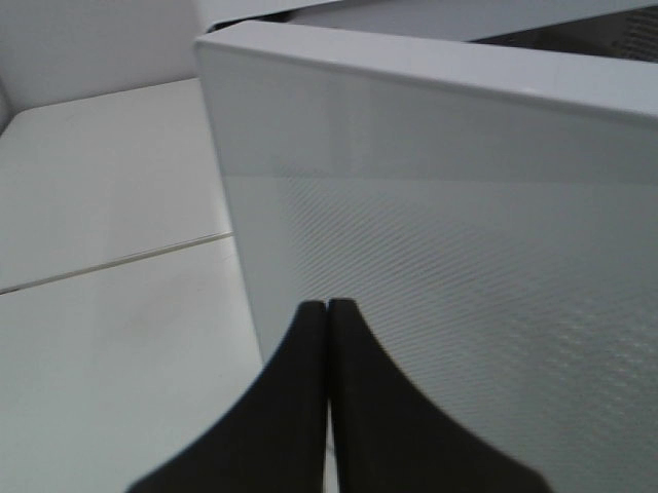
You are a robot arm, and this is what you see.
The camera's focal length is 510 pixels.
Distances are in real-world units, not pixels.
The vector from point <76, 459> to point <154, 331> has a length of 12.1 cm.
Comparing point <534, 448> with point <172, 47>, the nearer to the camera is point <534, 448>.
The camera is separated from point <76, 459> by 34.7 cm.
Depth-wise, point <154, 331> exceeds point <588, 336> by 30.1 cm.
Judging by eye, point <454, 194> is 15.5 cm from the camera.
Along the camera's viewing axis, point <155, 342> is 43.4 cm out.
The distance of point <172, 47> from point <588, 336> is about 92.3 cm.
